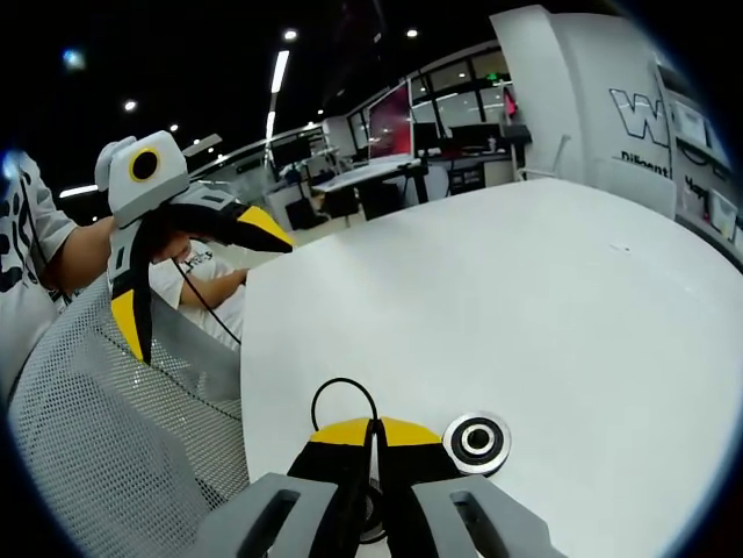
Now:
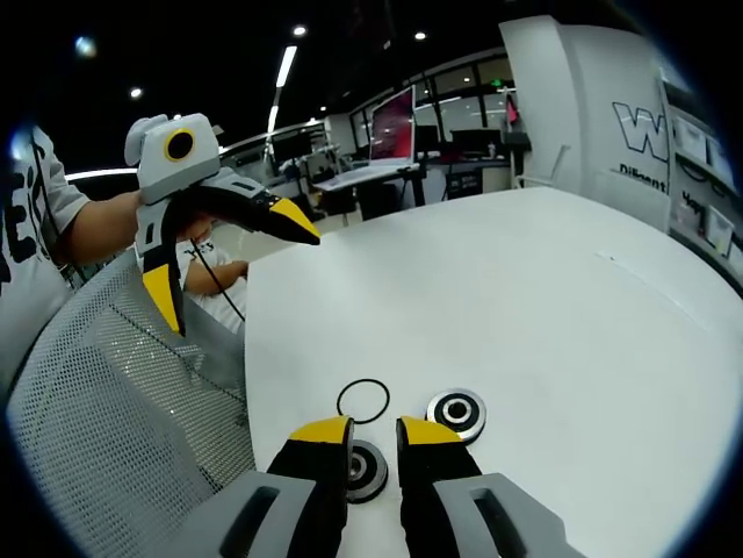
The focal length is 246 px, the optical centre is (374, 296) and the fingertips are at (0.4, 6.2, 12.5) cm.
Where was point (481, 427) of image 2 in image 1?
[505, 457]
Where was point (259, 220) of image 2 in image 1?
[230, 232]
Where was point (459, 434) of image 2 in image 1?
[480, 465]
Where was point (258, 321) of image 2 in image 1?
[254, 332]
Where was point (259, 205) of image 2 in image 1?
[228, 216]
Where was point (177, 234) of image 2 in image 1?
[152, 255]
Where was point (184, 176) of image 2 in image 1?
[151, 196]
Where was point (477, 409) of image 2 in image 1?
[501, 437]
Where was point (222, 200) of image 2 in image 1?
[194, 215]
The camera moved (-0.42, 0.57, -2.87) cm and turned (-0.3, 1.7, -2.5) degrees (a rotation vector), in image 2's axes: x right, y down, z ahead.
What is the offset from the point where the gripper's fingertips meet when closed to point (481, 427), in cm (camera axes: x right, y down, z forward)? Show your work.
In image 1: (505, 457)
Lens distortion: too large to triangulate
Depth by eye ≈ 13.3 cm
Right of the camera ≈ 6.9 cm
Down from the camera ≈ 8.5 cm
Offset = (right, down, depth) − fingertips = (6.9, 8.5, 13.3) − (0.4, 6.2, 12.5) = (6.5, 2.3, 0.8) cm
Between the fingers? no
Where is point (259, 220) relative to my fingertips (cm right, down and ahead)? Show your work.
In image 1: (230, 232)
Lens distortion: too large to triangulate
Depth by eye ≈ 16.9 cm
Right of the camera ≈ -8.9 cm
Down from the camera ≈ -5.9 cm
Offset = (right, down, depth) − fingertips = (-8.9, -5.9, 16.9) − (0.4, 6.2, 12.5) = (-9.3, -12.1, 4.4) cm
Between the fingers? no
